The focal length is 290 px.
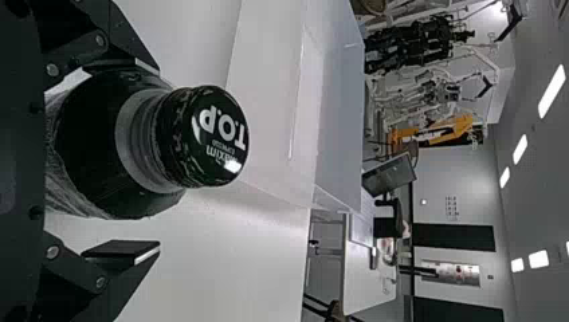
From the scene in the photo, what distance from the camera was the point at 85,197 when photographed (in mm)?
98

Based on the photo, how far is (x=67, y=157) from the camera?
0.10m

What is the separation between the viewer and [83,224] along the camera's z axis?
0.19 metres

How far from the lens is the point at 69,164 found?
0.312ft

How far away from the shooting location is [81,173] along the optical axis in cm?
9.4

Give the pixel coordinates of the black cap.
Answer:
(215,134)

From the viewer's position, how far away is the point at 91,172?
9.3cm
